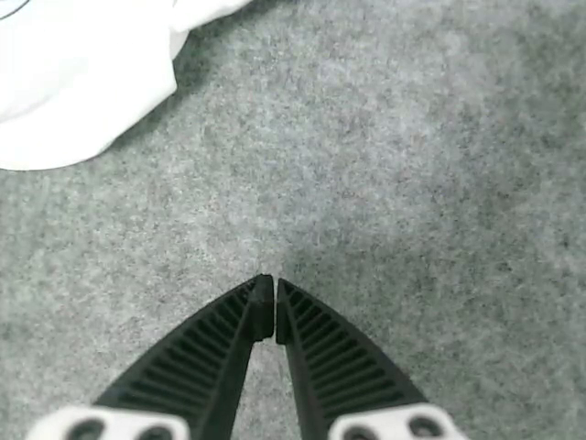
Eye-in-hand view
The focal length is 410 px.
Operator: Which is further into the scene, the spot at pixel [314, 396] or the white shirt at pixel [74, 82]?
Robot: The white shirt at pixel [74, 82] is further away.
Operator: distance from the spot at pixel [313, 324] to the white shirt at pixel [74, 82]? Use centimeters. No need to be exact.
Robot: Somewhere around 12cm.
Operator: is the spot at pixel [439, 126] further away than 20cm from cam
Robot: no
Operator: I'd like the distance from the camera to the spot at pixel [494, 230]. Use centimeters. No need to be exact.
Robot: 13cm.
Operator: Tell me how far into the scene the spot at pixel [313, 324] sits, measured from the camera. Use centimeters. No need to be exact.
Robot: Approximately 10cm.
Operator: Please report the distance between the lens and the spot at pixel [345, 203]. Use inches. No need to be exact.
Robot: I'd estimate 5in.
